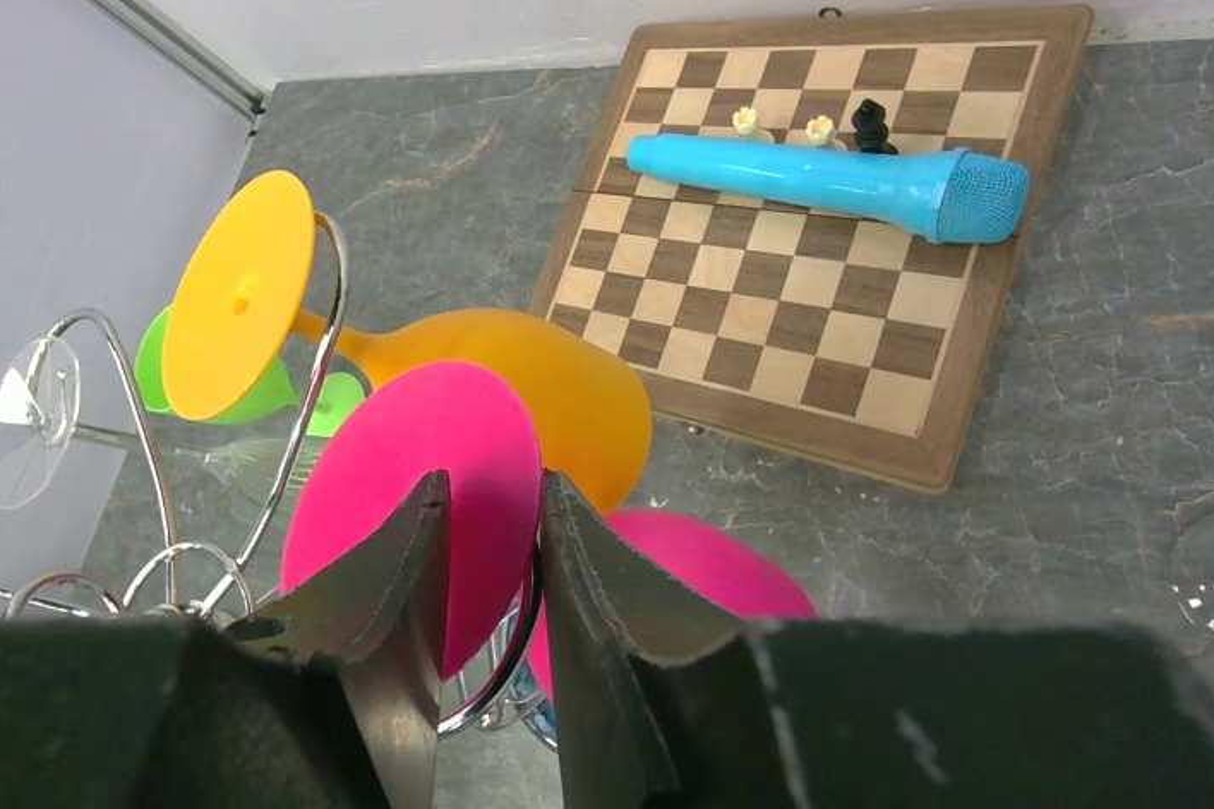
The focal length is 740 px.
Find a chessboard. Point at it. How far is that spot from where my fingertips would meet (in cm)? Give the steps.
Where the fingertips would meet: at (496, 485), depth ≈ 14.9 cm
Chessboard: at (801, 324), depth ≈ 44.1 cm
Forward = object depth - fingertip depth = 44.1 - 14.9 = 29.2 cm
Right of the fingertips ≈ 18.0 cm
Down from the fingertips ≈ -6.2 cm
Distance = √(forward² + right² + down²) = √(29.2² + 18.0² + (-6.2)²) = 34.9 cm
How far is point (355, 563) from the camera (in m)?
0.10
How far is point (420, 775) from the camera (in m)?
0.09
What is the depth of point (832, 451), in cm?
41.5
